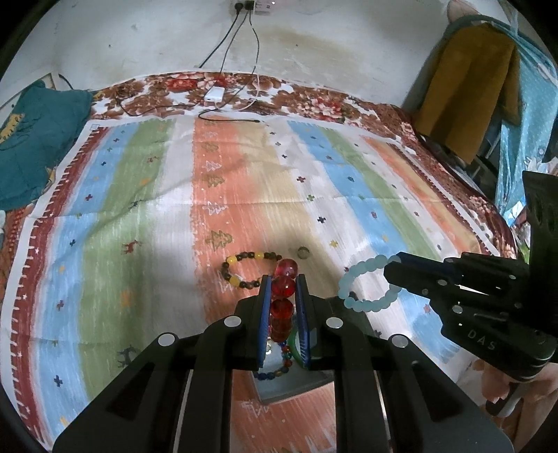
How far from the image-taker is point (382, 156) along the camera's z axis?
0.72m

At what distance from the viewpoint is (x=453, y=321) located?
0.258 ft

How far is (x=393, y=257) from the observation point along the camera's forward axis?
0.15 meters

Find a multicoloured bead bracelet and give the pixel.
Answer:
(279, 366)

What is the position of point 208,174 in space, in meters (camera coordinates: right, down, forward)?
(-0.147, -0.110, 0.400)

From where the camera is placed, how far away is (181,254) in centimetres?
28.0

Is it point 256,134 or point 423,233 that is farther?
point 256,134

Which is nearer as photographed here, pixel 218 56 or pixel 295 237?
pixel 295 237

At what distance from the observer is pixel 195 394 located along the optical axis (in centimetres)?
4.0

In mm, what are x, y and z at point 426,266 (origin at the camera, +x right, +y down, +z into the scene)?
(105, 26, 129)

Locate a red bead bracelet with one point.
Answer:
[283, 289]

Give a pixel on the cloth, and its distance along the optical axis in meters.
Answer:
(139, 209), 0.291 meters

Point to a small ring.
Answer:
[303, 251]

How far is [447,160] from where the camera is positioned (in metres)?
0.94

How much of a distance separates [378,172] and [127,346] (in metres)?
0.73

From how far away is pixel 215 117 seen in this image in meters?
0.57

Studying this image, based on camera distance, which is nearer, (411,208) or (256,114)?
(411,208)

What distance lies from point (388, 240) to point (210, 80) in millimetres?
905

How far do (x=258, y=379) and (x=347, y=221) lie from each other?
0.32 meters

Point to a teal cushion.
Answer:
[31, 139]

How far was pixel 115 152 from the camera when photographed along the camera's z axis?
38.1 cm

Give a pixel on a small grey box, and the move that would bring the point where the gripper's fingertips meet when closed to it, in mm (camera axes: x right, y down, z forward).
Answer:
[293, 383], offset (12, 145, 74)

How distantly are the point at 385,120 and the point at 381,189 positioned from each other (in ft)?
2.32
